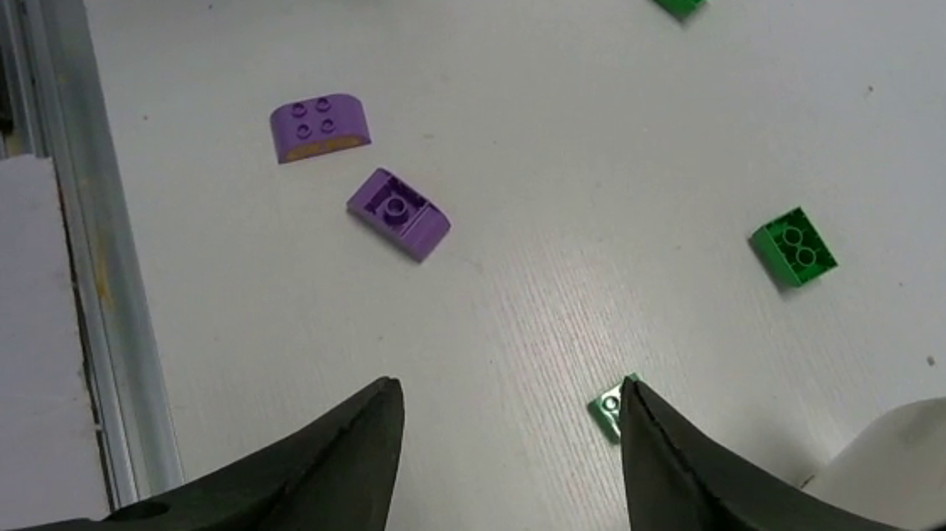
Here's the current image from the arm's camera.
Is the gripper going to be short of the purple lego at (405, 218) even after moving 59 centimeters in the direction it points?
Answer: no
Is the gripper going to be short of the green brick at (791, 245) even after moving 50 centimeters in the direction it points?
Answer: no
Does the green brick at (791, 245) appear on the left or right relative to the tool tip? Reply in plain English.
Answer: Measured against the claw, the green brick at (791, 245) lies right.
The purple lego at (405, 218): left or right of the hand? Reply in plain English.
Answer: The purple lego at (405, 218) is positioned to the gripper's left.
